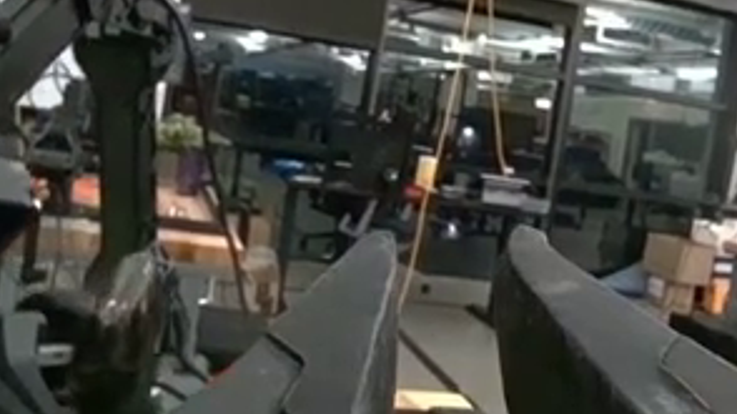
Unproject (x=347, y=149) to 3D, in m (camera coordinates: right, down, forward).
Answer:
(-0.094, -0.271, 3.762)

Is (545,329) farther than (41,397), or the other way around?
(41,397)

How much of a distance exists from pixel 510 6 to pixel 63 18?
173.27 inches

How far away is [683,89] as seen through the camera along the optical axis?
497.4cm

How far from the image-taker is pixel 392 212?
3.772 m

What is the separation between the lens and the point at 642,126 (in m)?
4.947

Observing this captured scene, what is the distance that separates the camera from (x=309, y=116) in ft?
14.484

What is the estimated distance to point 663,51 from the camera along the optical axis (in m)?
4.927

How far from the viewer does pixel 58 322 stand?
0.419 metres

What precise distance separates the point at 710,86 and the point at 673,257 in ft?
3.631

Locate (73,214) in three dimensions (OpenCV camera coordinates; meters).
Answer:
(-0.561, 0.011, 1.583)

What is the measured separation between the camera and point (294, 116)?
4397mm

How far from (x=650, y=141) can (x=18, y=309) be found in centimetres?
497.6

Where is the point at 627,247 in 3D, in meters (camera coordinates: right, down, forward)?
(1.595, 0.237, 5.028)

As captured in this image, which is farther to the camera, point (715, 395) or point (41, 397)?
point (41, 397)

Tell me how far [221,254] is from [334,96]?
2905 millimetres

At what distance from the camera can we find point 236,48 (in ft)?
14.158

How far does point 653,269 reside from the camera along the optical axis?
4.988 meters

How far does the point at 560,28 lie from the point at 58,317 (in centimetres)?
467.7

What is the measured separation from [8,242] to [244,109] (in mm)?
4026
